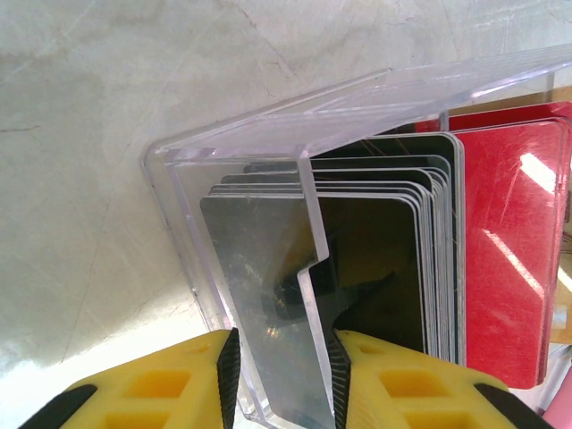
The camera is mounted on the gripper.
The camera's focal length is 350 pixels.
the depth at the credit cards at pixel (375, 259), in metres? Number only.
0.073
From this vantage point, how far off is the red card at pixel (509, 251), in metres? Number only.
0.092
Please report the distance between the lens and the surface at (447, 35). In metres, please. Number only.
0.145
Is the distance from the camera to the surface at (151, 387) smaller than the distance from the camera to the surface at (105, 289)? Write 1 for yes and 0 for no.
1
